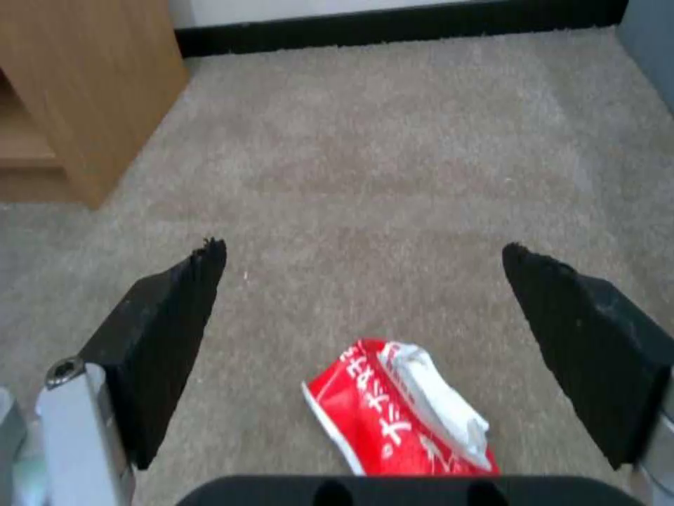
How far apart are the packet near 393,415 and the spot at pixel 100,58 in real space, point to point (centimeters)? about 56.4 cm
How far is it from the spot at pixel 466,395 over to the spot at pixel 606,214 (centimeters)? about 24.9 cm
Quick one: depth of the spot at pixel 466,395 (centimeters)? about 29.9 cm
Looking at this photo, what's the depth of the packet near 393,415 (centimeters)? about 28.2 cm
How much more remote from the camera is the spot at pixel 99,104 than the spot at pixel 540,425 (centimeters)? about 23.3 cm
